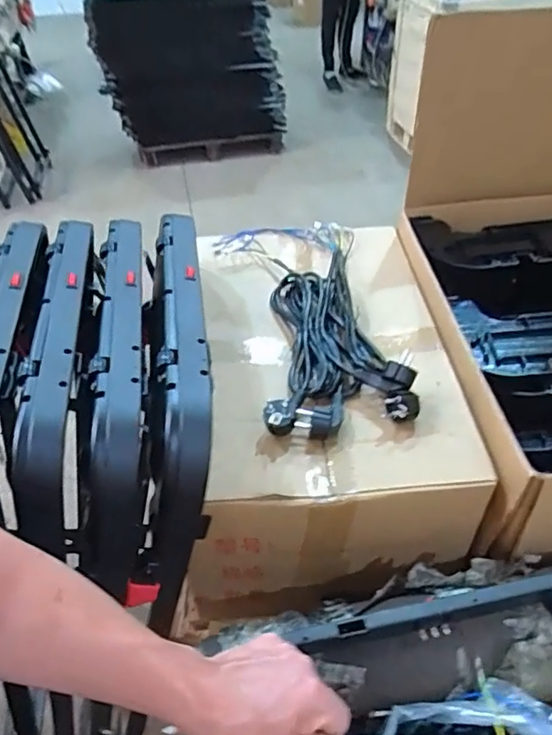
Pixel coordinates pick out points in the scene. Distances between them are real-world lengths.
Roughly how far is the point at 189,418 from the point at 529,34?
25.12 inches

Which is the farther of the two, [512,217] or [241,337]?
[512,217]

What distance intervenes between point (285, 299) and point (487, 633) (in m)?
0.51

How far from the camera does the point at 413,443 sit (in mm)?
612

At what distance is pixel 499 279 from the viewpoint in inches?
32.63

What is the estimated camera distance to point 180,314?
24.75 inches

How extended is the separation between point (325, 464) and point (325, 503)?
52 mm

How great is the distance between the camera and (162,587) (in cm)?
59.8

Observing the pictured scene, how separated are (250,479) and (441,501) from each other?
20.1 cm

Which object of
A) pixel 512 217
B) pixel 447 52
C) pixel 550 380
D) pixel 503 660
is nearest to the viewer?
pixel 503 660

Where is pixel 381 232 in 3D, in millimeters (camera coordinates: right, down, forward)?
(170, -208, 941)

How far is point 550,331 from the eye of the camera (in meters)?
0.76

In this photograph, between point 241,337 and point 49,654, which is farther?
point 241,337

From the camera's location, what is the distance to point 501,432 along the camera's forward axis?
0.58 meters

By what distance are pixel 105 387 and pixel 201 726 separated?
30.9 centimetres

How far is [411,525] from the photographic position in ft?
1.97

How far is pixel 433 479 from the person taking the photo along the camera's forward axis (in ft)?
1.85

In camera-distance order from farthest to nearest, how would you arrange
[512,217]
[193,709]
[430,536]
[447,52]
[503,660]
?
1. [512,217]
2. [447,52]
3. [430,536]
4. [503,660]
5. [193,709]

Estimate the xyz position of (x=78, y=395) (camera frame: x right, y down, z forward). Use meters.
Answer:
(-0.188, 0.031, 0.543)

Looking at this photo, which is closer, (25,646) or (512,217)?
(25,646)

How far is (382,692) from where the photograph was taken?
0.50 metres

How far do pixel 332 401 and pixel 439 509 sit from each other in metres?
0.17

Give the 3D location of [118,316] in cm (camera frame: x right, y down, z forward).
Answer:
(-17.1, -4.9, 62.8)
